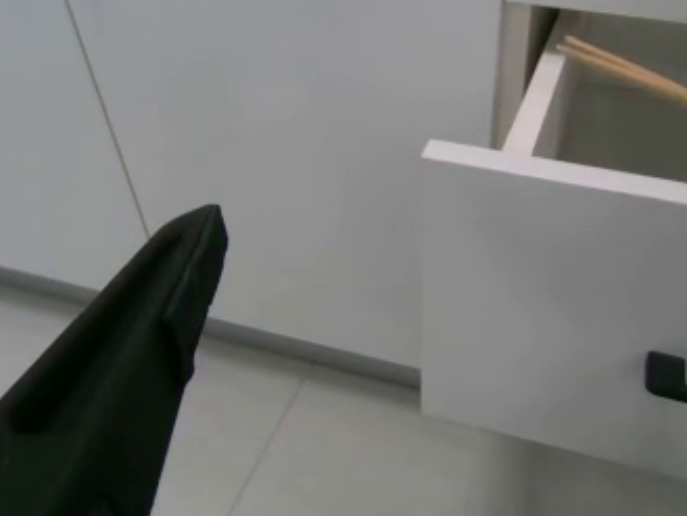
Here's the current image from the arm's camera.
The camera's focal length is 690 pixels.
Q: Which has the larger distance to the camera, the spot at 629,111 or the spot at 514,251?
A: the spot at 629,111
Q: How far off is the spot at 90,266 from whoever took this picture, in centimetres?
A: around 85.4 cm
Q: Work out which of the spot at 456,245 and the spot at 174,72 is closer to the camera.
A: the spot at 456,245
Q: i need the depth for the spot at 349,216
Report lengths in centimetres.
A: around 65.4 cm
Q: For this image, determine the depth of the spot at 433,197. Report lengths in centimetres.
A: around 35.3 cm
